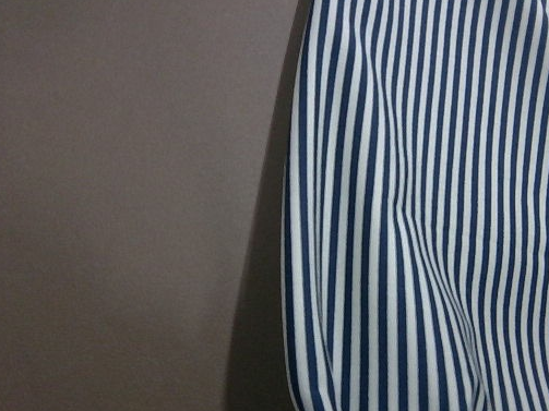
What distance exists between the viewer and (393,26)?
0.718ft

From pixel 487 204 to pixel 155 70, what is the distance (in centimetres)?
14.6

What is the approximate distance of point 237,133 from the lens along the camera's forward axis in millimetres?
192

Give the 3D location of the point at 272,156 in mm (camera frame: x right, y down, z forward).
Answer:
(-1, -19, 194)

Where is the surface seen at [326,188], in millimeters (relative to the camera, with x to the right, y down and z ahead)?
(19, -6, 187)

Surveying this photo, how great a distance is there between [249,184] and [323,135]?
0.03 m

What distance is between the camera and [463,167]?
0.22 meters

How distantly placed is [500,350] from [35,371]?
6.72 inches

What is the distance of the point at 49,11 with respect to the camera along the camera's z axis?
0.18m

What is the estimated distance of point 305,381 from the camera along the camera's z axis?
159mm

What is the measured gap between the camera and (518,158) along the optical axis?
0.23 metres

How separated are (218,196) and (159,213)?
0.02m

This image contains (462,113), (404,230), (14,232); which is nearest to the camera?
(14,232)

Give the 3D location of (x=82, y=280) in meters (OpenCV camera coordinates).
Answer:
(-0.062, 0.024, 0.168)

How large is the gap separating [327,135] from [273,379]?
0.300 ft

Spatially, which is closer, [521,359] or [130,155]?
[130,155]

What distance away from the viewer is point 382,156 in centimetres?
19.2

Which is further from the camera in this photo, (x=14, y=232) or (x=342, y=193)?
(x=342, y=193)

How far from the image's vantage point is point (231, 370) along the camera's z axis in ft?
0.57

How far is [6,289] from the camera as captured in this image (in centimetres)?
16.1

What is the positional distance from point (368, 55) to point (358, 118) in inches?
1.27

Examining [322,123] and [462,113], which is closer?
[322,123]

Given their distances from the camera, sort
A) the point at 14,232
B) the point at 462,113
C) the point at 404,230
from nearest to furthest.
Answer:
the point at 14,232
the point at 404,230
the point at 462,113
